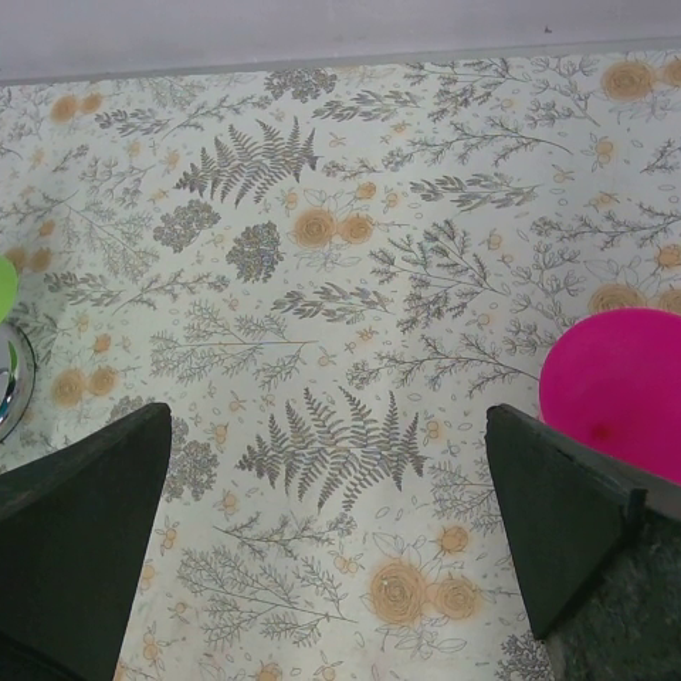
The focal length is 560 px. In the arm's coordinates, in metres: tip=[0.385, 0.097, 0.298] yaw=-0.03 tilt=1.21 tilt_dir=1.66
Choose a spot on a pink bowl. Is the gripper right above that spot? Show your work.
Pink bowl: pixel (639, 383)
Going straight down, the gripper lands at: (451, 489)
Offset right in the image ≈ 0.103 m
Offset up in the image ≈ 0.033 m
Image right, in the arm's axes = (cos(yaw), sin(yaw)) = (cos(-0.03), sin(-0.03)) = (1.000, -0.030)
Image up, in the arm's axes = (-sin(yaw), cos(yaw)) = (0.030, 1.000)
Move = offset right × image right + offset up × image up = 0.103 × (1.000, -0.030) + 0.033 × (0.030, 1.000) = (0.104, 0.030) m
Target = tip + move = (0.385, 0.097) + (0.104, 0.030) = (0.489, 0.127) m
Length of the move = √(0.104² + 0.030²) = 0.108 m
Lined up (within 0.02 m)? 0.108 ≥ 0.02, so no
